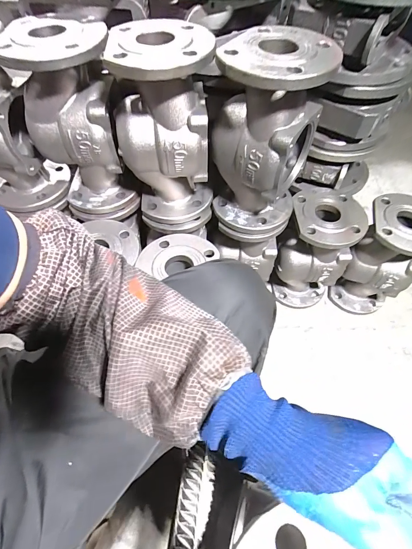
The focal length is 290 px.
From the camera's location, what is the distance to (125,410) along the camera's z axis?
8.52 inches

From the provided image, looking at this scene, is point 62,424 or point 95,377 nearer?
point 95,377

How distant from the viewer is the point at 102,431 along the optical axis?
0.27 metres

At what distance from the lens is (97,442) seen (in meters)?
0.28

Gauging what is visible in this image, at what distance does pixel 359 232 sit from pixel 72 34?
56.4 cm

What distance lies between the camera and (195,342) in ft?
0.68

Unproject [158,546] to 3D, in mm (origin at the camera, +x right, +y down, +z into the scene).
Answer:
(-84, 483, 521)

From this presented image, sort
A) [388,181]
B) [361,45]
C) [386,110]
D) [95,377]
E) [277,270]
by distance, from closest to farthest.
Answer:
[95,377]
[361,45]
[386,110]
[277,270]
[388,181]

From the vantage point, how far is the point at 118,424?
271 millimetres

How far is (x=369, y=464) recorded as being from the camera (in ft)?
0.54

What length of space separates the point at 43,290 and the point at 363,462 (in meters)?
0.23

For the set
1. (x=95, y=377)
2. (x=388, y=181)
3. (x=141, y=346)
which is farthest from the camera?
(x=388, y=181)

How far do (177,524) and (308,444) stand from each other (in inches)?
13.02

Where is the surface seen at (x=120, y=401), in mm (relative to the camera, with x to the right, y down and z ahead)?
(-62, 92, 213)

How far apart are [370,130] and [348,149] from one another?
0.04 meters

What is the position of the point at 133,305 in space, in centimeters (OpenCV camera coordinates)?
(-5.7, 2.4, 23.2)

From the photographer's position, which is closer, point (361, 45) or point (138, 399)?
point (138, 399)

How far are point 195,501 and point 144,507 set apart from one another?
8.50 inches

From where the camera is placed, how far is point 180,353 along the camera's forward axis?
20.7 cm

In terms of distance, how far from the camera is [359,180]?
0.67 meters

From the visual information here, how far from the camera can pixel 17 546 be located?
25.6 centimetres

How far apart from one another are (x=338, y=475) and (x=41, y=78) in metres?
0.55

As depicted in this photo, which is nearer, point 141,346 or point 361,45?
point 141,346
